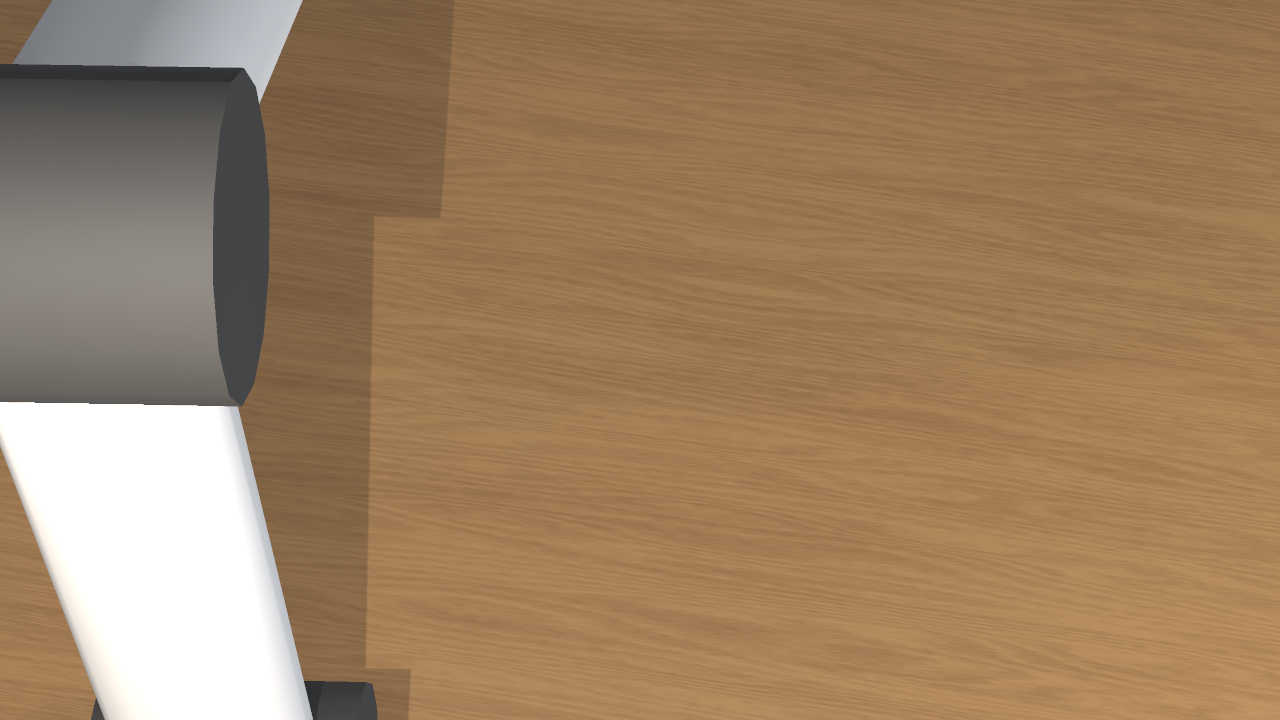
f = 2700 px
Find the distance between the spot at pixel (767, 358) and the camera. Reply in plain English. Looking through the camera, the spot at pixel (767, 358) is about 1.32 metres away.
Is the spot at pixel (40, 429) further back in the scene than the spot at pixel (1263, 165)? no
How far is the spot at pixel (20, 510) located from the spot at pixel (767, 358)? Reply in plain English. The vector from the spot at pixel (20, 510) to the spot at pixel (767, 358) has a length of 0.37 metres.
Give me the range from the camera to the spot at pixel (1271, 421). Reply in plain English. From the lens, the spot at pixel (1271, 421) is about 1.30 metres away.
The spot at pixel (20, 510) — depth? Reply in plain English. The camera sees the spot at pixel (20, 510) at a depth of 1.30 metres.
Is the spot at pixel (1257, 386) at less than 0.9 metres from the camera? no
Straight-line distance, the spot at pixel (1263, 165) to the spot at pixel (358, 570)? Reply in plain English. The distance from the spot at pixel (1263, 165) to the spot at pixel (358, 570) is 0.49 metres.
